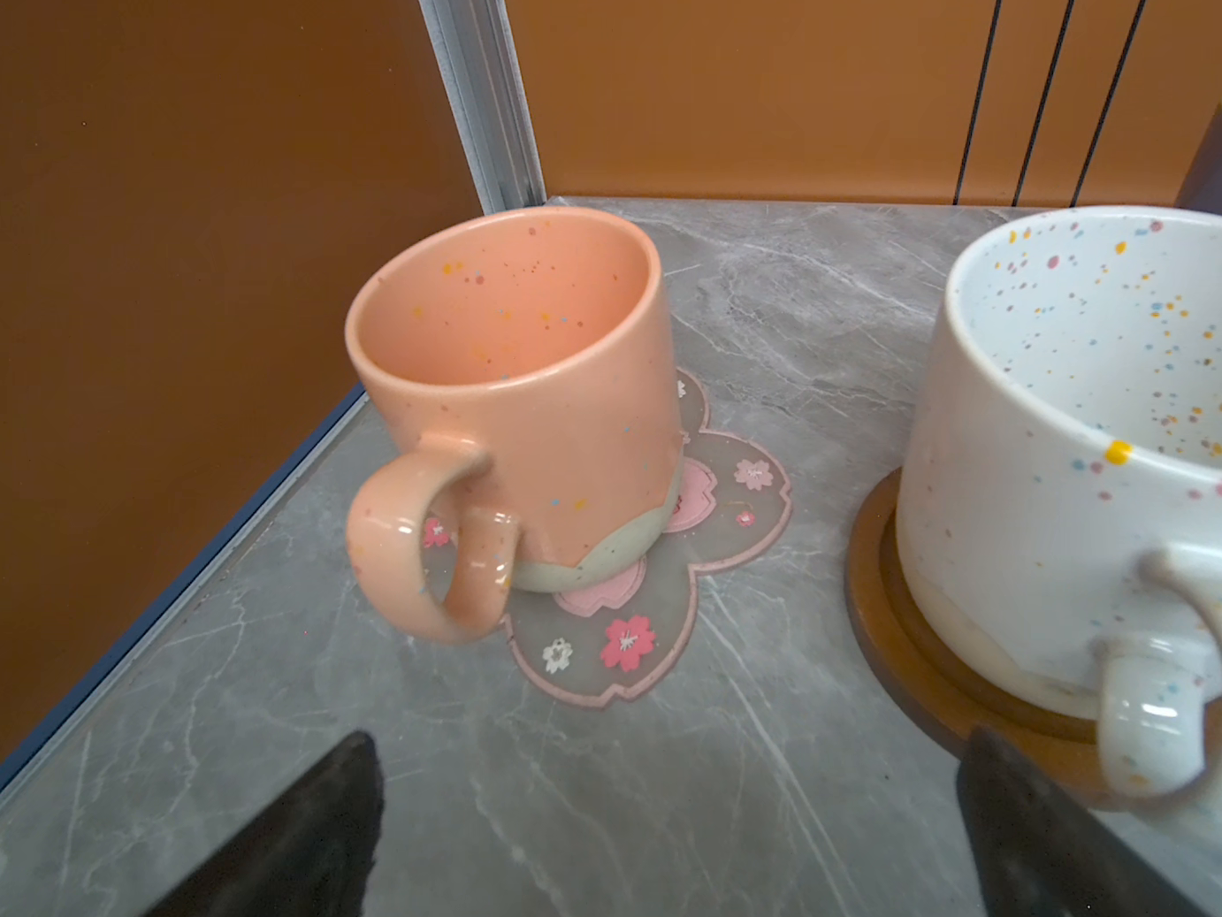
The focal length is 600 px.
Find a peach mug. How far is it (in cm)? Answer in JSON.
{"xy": [542, 392], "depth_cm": 14.2}
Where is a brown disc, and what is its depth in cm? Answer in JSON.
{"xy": [927, 685], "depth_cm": 16.5}
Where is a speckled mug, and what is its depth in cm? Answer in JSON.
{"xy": [1130, 493], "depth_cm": 10.0}
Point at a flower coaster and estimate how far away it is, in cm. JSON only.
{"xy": [632, 639], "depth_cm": 19.3}
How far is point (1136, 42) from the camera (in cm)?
34.2
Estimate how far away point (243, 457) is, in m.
0.31
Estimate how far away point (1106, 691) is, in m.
0.12
